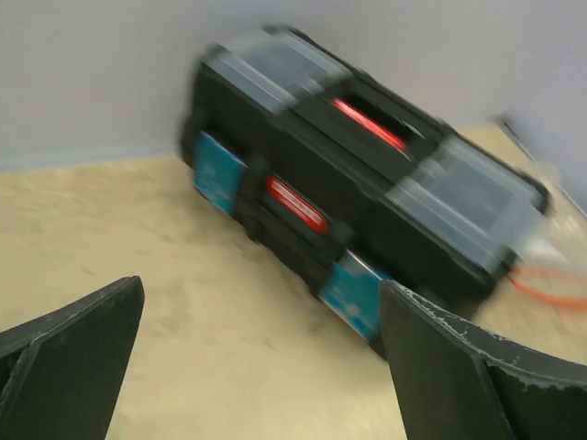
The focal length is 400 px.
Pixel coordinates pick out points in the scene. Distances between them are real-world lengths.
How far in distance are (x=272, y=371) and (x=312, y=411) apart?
61 millimetres

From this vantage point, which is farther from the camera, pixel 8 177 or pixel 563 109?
pixel 563 109

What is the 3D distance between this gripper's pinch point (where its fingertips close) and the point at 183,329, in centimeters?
35.2

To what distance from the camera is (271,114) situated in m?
0.411

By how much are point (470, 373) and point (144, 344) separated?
432mm

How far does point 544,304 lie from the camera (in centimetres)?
59.5

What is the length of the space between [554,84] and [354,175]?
68.2 centimetres

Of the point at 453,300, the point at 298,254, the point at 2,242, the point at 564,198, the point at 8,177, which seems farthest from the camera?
the point at 564,198

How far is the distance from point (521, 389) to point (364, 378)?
0.443 metres

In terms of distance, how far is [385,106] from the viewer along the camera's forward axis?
461mm

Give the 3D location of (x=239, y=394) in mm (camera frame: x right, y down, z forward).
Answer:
(-60, 193, 432)

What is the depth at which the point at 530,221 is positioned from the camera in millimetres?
384

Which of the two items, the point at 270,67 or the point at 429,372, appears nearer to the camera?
the point at 429,372

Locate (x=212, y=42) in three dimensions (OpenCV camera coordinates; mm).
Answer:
(-111, -241, 532)

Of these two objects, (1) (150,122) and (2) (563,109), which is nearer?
(1) (150,122)

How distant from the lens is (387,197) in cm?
37.0

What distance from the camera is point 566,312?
595 mm

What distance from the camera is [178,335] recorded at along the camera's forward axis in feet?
1.500

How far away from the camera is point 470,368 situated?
80mm

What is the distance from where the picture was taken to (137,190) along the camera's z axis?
1.881ft

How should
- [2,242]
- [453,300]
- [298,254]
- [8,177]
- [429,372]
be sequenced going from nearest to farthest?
[429,372], [453,300], [298,254], [2,242], [8,177]

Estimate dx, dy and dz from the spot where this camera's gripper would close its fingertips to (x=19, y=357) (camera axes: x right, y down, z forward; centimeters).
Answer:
(-4.1, 0.2, -7.2)

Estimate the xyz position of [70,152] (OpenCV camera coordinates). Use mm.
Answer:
(-339, -102, 584)

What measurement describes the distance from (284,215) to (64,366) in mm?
358

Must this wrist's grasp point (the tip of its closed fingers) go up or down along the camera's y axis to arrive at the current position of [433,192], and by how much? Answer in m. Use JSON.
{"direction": "up", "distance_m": 0.052}

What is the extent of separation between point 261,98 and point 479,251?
0.857 feet

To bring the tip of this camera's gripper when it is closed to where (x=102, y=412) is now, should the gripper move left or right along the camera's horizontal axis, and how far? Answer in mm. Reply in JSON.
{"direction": "left", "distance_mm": 43}
